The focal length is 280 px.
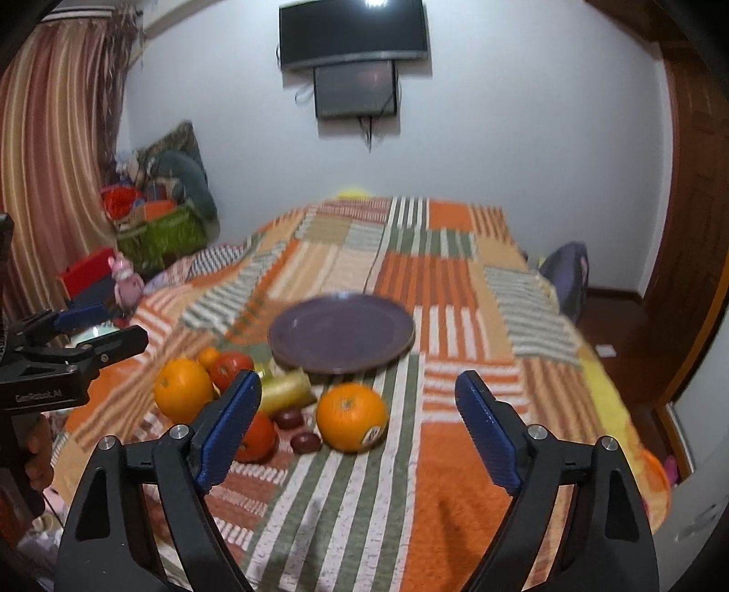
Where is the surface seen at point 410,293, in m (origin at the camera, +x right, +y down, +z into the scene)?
(0.090, -0.015, 0.463)

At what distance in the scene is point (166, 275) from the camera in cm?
99.5

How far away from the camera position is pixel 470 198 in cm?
130.6

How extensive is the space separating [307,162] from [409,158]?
1.738 feet

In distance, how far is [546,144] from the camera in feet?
3.43

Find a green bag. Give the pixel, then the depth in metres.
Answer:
(160, 237), 1.232 metres

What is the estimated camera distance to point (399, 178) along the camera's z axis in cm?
132.5

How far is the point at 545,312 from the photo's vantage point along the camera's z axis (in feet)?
1.30

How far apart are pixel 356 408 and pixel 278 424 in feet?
0.28

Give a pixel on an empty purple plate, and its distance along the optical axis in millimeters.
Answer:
(342, 332), 385 millimeters

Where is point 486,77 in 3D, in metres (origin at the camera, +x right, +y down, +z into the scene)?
(0.643, -1.102, 0.939)

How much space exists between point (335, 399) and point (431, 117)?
1378mm

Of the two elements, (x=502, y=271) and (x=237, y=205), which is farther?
(x=237, y=205)

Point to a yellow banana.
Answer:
[284, 391]

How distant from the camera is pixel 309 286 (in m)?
0.51

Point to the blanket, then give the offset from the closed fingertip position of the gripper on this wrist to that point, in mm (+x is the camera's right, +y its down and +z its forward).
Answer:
[456,455], offset (87, 98, 79)

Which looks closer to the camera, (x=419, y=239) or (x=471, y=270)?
(x=471, y=270)

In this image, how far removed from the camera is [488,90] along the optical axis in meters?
0.98

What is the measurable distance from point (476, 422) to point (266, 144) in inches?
63.53

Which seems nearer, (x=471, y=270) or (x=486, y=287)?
(x=486, y=287)

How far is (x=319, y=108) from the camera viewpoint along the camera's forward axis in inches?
43.86
